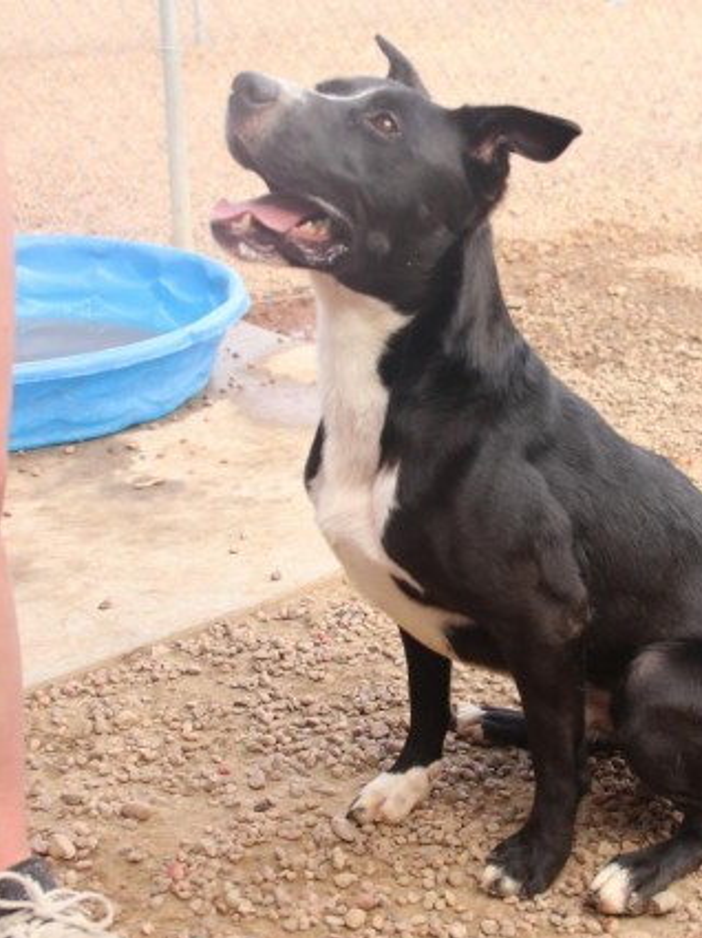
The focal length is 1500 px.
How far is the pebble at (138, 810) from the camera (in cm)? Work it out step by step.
Endpoints: (120, 807), (152, 815)
Real size ≈ 6.7 cm
Apparent size = sqrt((152 - 120)^2 + (815 - 807)^2) = 33 px
Distance = focal length * real size / apparent size = 1500 * 6.7 / 33 = 304.5 cm
